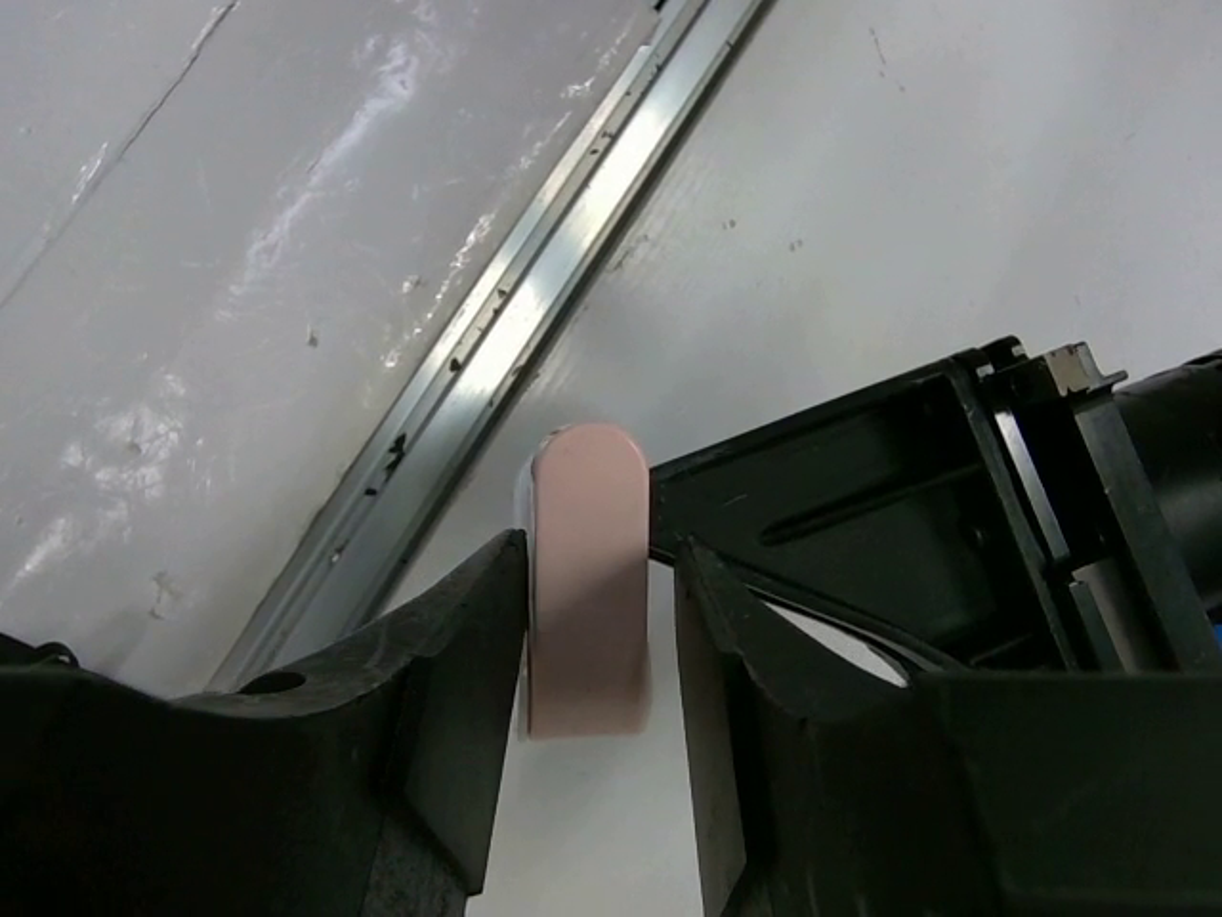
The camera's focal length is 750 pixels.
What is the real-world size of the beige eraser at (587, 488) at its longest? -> 59 mm
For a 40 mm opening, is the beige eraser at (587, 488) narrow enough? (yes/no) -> Yes
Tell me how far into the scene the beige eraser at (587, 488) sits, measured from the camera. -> 140 mm
